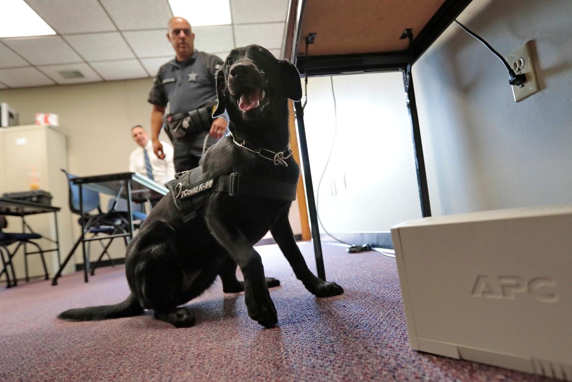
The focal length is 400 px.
[INFO] distance from camera to the black dog harness at pixel column 231, row 184: 35.8in
[INFO] direct distance the metal table leg at pixel column 309, row 191–the black labrador dog at pixel column 223, row 215: 13.2in
[INFO] the metal table leg at pixel column 309, row 191 observed depth: 46.5in
[INFO] the black labrador dog at pixel column 223, row 215 depth (from camera): 36.5in
[INFO] closest between point column 528, row 233 and the outlet cover plate at pixel column 526, row 68: point column 528, row 233
[INFO] closer: point column 439, row 8 or point column 541, row 59: point column 541, row 59
[INFO] camera range to point column 154, row 259: 39.1in
